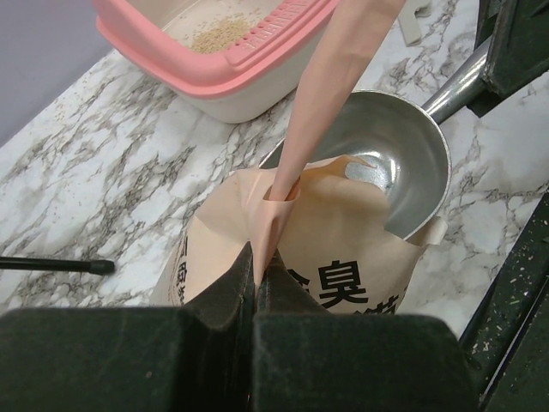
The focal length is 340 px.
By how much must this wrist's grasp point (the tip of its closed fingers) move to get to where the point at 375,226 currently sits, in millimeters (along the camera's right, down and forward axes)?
(51, -11, 5)

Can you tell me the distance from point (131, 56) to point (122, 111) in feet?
0.37

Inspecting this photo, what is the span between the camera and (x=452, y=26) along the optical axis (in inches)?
17.64

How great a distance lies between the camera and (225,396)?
62 millimetres

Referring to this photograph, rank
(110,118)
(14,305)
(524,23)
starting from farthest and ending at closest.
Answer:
(110,118) → (14,305) → (524,23)

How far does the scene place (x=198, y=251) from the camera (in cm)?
15.9

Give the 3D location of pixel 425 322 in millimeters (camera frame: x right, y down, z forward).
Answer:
(15, 11, 34)

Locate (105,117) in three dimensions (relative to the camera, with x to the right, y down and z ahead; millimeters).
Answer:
(-275, -149, 535)

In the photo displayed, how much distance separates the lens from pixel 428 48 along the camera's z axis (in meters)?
0.44

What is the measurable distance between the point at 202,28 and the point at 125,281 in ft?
1.43

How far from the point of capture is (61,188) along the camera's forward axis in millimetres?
486

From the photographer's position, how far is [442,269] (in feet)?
1.03

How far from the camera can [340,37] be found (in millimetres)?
79

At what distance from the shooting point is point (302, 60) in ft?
1.35

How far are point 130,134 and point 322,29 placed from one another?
310 mm

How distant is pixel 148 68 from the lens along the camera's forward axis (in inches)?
16.60

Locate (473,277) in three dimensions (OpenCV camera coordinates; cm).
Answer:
(18.0, 6.2, 30.5)

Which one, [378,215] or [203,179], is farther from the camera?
[203,179]

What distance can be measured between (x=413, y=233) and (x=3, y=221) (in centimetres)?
56.6

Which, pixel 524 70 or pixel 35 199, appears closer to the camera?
pixel 524 70

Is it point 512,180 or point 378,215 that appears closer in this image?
point 378,215

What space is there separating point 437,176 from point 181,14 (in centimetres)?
60.5

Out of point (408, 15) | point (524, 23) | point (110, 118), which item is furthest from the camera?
point (110, 118)

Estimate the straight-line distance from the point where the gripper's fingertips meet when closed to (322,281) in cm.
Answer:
3.7

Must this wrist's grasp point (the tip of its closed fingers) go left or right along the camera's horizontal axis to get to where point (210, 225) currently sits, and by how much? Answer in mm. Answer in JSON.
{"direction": "left", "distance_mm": 25}

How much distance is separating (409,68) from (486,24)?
0.28m

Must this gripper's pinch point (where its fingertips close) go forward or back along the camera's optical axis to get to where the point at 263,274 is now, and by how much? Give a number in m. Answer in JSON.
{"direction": "back", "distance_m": 0.043}
